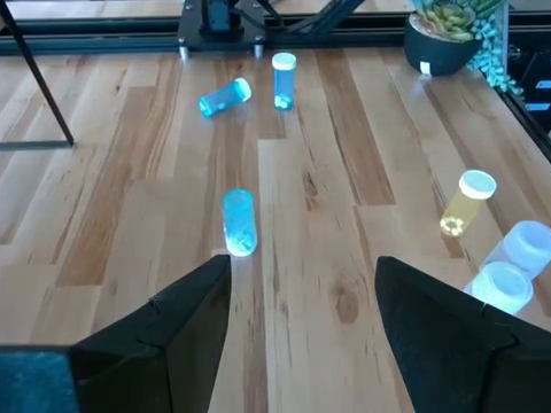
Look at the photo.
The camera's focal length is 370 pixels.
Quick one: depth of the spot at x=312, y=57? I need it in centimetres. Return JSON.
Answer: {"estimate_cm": 53.2}
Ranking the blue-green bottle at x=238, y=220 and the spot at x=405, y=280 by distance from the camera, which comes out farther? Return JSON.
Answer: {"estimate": "blue-green bottle at x=238, y=220"}
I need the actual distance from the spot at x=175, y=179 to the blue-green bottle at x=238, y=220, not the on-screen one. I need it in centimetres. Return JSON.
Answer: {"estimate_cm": 12.1}
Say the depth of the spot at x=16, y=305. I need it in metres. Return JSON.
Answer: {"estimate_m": 0.287}
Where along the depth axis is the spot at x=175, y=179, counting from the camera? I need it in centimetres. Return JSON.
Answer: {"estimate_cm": 37.7}
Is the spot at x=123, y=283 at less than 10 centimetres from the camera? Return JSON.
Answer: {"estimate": false}
